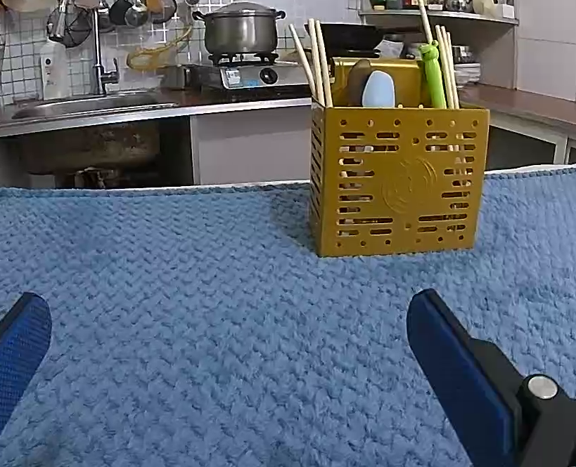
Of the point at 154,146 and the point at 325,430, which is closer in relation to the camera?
the point at 325,430

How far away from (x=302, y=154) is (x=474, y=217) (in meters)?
1.010

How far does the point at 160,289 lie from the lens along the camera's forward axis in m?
0.323

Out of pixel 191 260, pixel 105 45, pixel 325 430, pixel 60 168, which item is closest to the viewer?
pixel 325 430

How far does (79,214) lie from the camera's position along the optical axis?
1.464 ft

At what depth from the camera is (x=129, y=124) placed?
43.46 inches

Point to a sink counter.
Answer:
(86, 110)

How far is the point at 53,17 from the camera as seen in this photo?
1.132m

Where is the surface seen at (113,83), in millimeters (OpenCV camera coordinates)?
(-602, -518, 1360)

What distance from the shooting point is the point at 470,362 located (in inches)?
3.26

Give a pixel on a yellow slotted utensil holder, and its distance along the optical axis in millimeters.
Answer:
[399, 180], 354 millimeters

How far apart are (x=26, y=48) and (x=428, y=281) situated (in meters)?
1.573

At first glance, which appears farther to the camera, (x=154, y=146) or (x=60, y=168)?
(x=154, y=146)

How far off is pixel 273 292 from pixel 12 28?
1.531 meters

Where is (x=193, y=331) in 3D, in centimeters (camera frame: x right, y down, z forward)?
(-6.1, 6.6, 27.9)

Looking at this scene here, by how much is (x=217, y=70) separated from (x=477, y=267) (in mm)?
1024

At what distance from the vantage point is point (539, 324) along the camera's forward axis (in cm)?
27.7

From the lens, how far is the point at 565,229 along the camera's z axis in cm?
41.5

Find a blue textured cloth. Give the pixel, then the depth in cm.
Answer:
(198, 359), 25.5 cm

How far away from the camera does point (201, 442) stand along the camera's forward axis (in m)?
0.201

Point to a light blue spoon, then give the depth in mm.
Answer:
(379, 90), 378 mm

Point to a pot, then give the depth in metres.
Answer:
(242,29), 1.240 metres

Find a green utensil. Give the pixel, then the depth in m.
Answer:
(435, 75), 0.379 m
